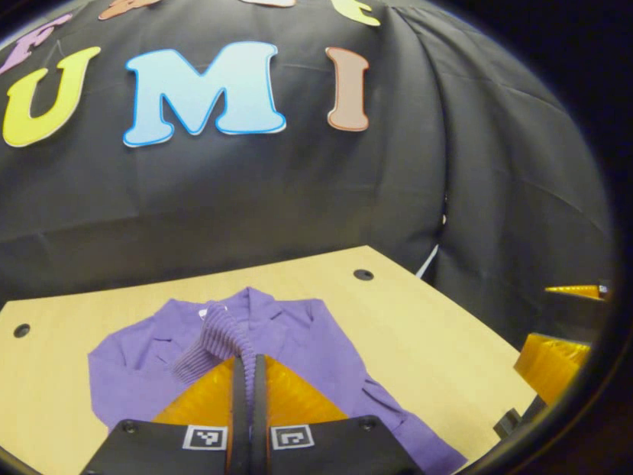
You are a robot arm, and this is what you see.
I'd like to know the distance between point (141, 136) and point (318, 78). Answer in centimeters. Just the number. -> 50.0
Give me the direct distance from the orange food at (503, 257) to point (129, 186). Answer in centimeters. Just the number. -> Not found
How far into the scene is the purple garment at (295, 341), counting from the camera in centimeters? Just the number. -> 39.8
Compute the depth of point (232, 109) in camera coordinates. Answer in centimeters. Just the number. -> 49.0
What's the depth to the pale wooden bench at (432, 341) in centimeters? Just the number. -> 44.5
